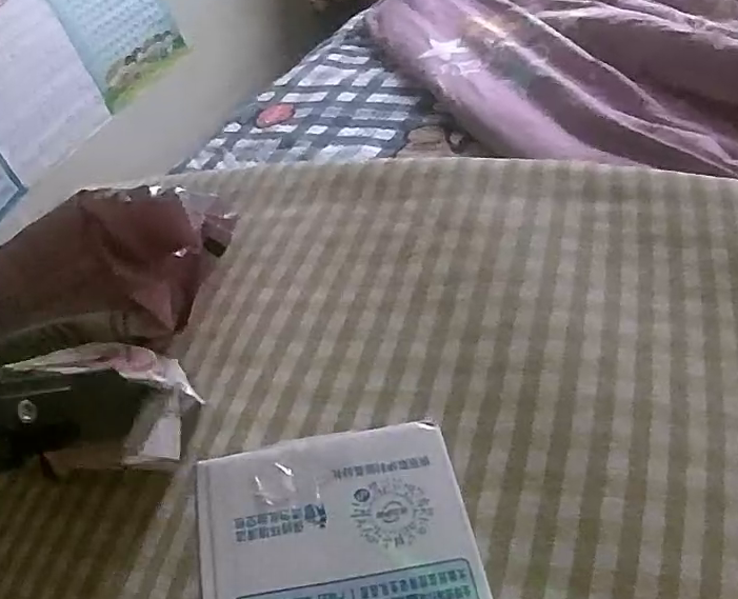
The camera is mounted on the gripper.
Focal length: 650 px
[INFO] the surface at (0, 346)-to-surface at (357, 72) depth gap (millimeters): 1009
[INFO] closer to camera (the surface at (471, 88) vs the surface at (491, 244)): surface at (491, 244)
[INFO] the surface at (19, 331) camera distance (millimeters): 208
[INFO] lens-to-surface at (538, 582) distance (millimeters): 131
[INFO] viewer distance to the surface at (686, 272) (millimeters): 188
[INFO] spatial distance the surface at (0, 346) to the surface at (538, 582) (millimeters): 195
